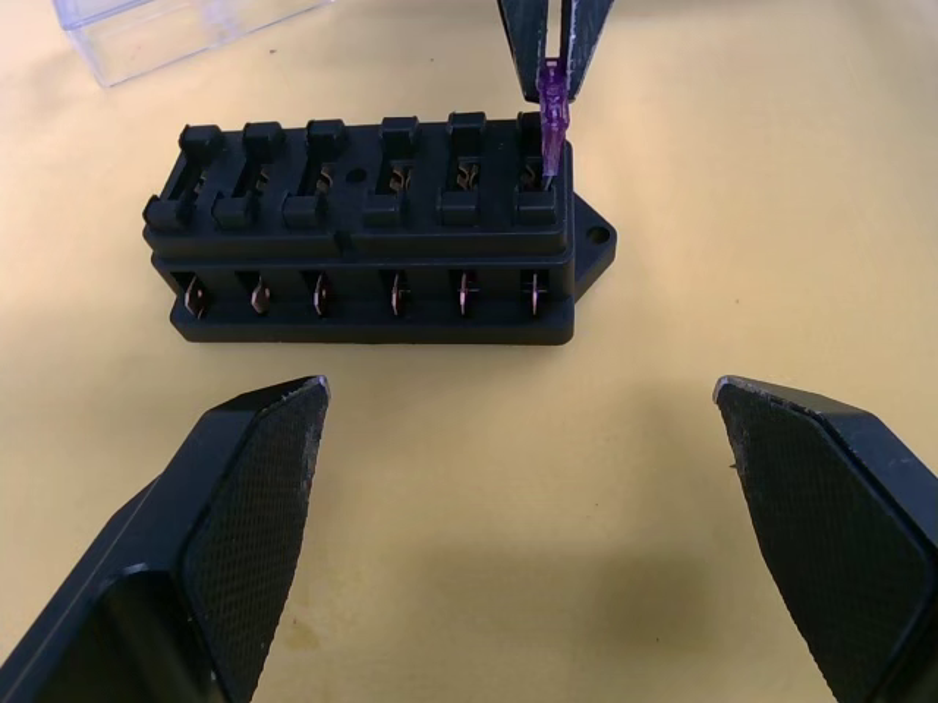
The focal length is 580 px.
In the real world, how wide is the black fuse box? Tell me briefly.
Something like 1.9 in.
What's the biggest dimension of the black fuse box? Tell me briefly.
It comes to about 4.1 in.
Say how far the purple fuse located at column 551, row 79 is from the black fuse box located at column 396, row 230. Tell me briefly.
About 1.6 in, straight-line.
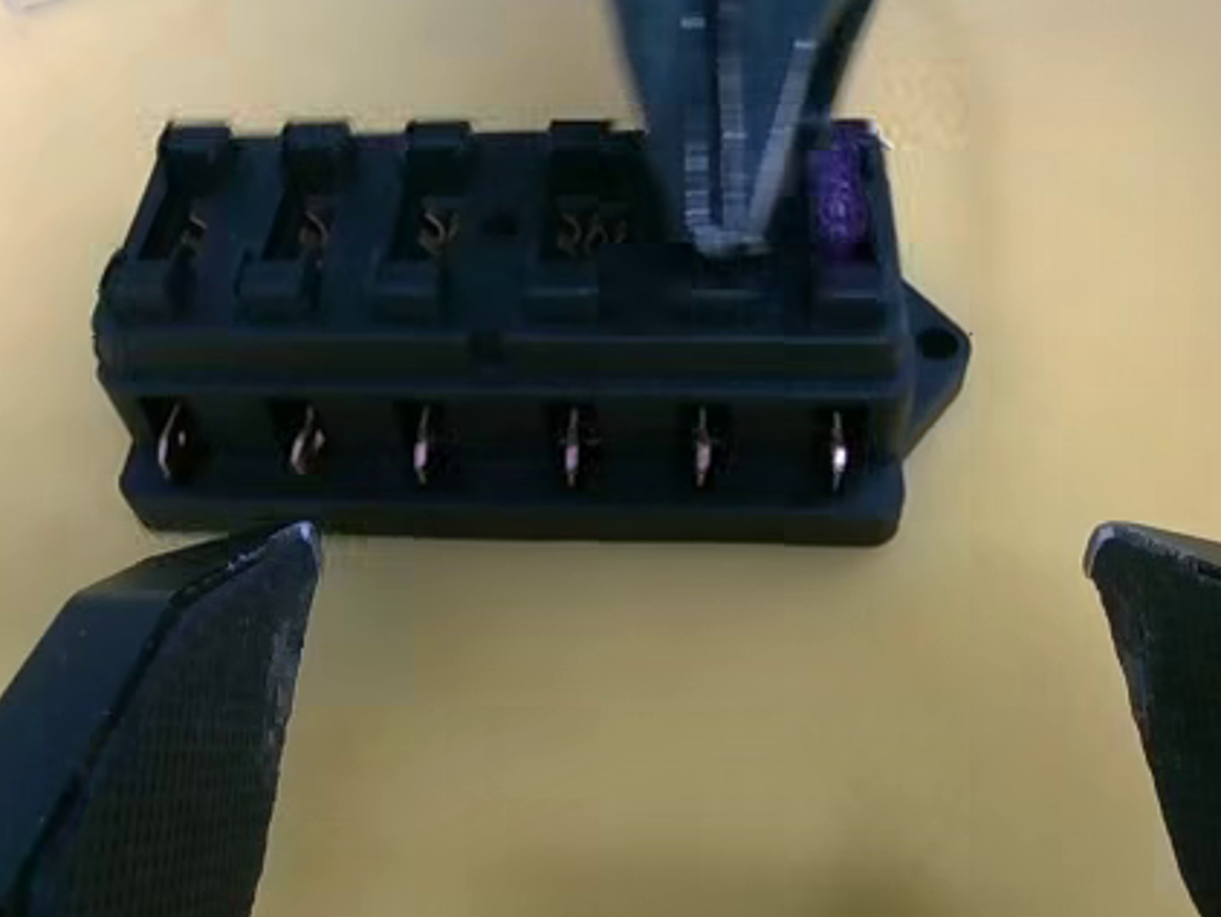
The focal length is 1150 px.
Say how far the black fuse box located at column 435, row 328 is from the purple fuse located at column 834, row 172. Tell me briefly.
About 1.8 in, straight-line.
